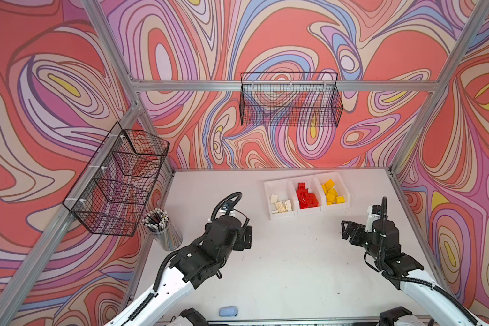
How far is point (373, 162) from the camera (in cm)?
128.3
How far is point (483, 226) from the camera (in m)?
0.741
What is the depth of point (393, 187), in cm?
119.6
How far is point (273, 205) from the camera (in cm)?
108.7
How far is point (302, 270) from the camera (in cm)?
89.2
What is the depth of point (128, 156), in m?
0.785
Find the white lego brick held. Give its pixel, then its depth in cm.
(280, 206), 106.8 cm
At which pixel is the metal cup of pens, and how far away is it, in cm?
(157, 221), 85.4 cm
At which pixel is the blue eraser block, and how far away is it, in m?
(223, 311), 0.783 m
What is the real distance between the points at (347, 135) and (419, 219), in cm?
51.8
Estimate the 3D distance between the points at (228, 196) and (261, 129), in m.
0.662
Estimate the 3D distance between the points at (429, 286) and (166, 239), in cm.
84.2
